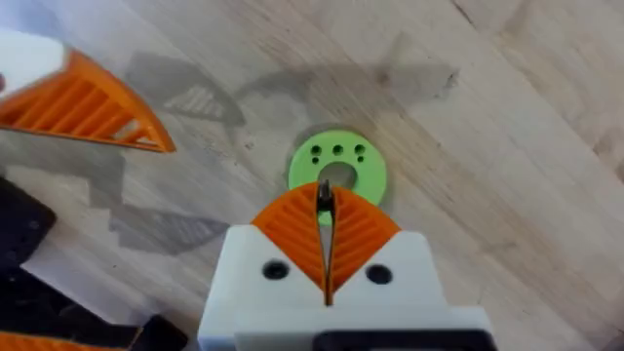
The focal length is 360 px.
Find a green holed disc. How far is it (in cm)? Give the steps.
Position in the image: (332, 146)
Edge pixels: (293, 155), (385, 172)
Apparent size = √((385 − 293)² + (172 − 155)²) = 94 px
Physical size ≈ 8.5 cm
Depth = focal length × physical size ÷ apparent size = 360 × 8.5 ÷ 94 = 32.6 cm
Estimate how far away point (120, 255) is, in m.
0.354
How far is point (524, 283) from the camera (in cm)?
38.0
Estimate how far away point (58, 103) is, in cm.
15.4
